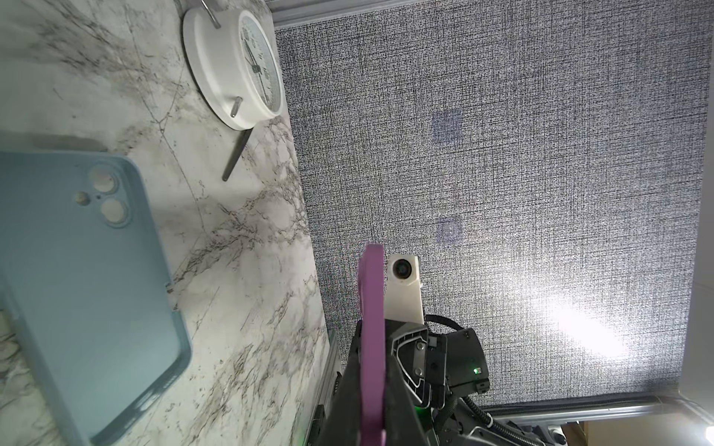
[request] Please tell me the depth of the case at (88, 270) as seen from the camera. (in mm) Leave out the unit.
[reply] 142
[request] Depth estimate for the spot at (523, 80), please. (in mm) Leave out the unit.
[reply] 562
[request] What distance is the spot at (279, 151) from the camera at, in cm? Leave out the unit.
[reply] 45.0
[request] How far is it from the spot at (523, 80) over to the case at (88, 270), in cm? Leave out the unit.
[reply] 74.1
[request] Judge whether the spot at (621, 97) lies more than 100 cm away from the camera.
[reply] No.
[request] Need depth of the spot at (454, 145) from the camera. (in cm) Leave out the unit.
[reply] 59.1
